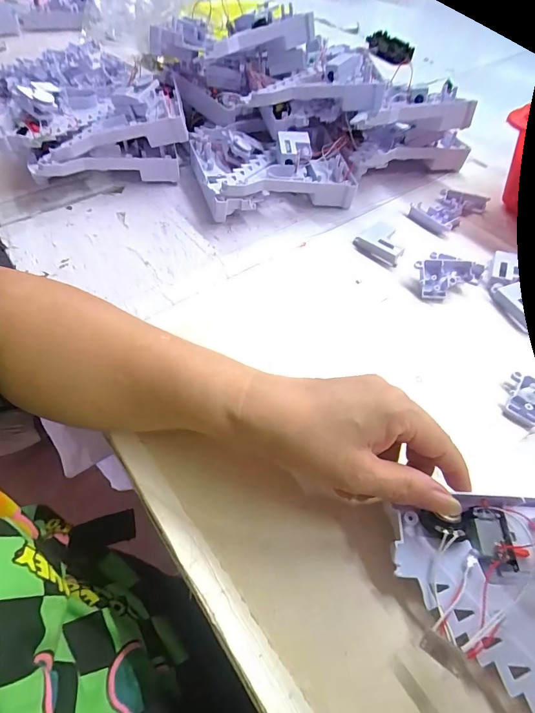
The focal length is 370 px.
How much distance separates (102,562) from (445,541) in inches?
10.20

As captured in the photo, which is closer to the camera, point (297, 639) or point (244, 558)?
point (297, 639)

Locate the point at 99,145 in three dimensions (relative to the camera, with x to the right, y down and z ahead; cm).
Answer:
(-18.9, -23.6, 41.5)

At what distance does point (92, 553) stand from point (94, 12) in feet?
3.289

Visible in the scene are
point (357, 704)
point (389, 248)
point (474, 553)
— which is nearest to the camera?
point (357, 704)

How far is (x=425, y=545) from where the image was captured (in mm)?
205

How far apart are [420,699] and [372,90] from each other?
52.5 cm

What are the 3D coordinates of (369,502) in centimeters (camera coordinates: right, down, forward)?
(6.5, 9.2, 23.5)

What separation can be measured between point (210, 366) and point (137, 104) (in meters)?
0.372

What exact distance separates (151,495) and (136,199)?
343 millimetres

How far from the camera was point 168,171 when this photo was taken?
43.2 centimetres

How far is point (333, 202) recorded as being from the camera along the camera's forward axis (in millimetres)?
419

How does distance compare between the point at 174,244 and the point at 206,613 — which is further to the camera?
the point at 174,244

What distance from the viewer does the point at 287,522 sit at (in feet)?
0.745

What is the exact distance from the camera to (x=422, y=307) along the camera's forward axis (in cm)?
34.0

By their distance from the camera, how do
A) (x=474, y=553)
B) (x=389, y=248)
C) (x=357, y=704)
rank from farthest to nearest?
(x=389, y=248) → (x=474, y=553) → (x=357, y=704)

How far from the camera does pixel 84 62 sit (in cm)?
53.9

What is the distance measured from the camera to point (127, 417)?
23.4 cm

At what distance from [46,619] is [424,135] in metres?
0.553

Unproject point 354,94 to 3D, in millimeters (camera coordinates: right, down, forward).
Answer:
(97, -294, 415)

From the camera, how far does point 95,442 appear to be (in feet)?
2.149

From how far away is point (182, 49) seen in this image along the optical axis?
43.9 cm
